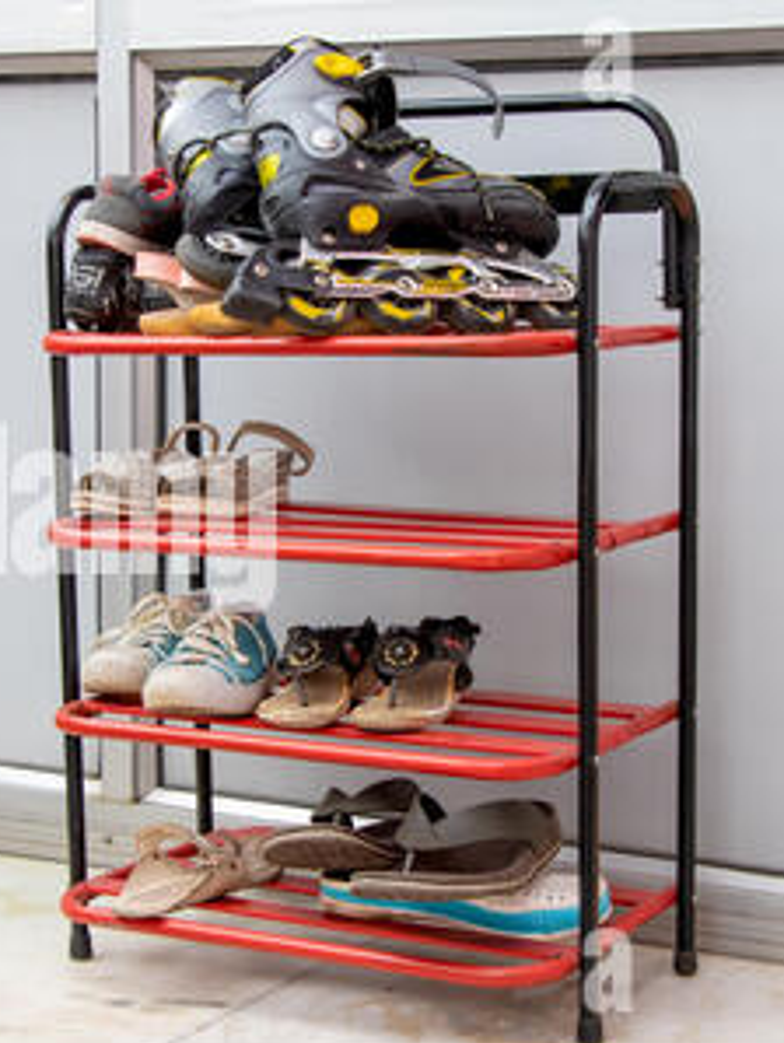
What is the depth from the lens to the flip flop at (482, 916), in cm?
233.6
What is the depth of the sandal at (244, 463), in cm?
243.0
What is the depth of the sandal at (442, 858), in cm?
241.6
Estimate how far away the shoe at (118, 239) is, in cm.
243.4
